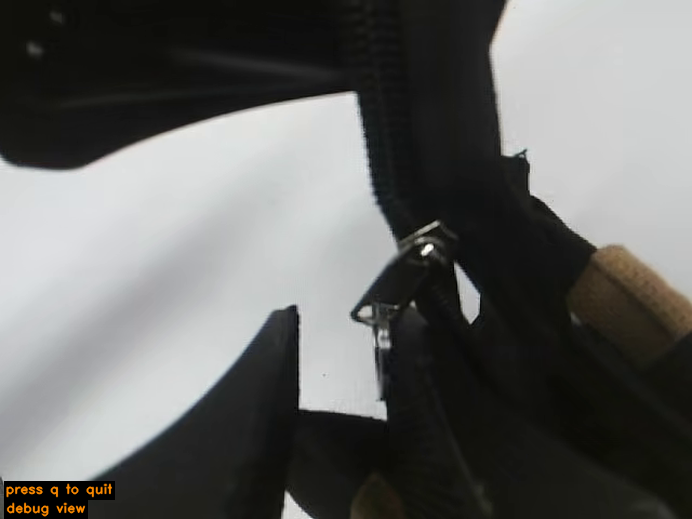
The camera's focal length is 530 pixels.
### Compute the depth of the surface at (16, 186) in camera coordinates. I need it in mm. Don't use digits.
Four hundred sixty-six millimetres

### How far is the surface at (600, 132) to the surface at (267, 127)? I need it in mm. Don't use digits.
Two hundred forty millimetres

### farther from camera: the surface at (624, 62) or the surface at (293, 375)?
The surface at (624, 62)

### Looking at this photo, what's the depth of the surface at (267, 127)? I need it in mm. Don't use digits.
Four hundred twenty-one millimetres

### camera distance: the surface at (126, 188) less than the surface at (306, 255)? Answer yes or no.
No

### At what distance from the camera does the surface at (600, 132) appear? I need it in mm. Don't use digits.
Three hundred forty-two millimetres

